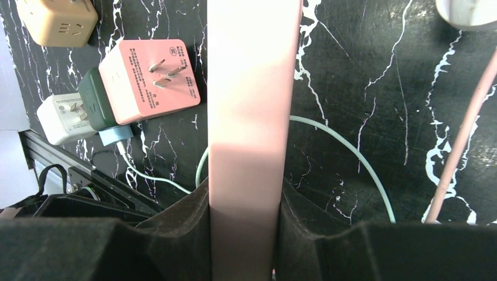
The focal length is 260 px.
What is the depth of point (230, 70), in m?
0.08
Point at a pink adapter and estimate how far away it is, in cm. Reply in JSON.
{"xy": [145, 70], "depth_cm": 20.1}
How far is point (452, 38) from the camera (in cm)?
13.5
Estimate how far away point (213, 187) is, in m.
0.10
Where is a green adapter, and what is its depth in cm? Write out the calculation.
Position in the image: (92, 92)
Opposite edges: (86, 74), (105, 128)
Size in the image = √((105 − 86)² + (128 − 74)²) = 57 px
Actual size ≈ 5.3 cm
Depth = focal length × actual size ÷ size in the image = 260 × 5.3 ÷ 57 = 24.2 cm
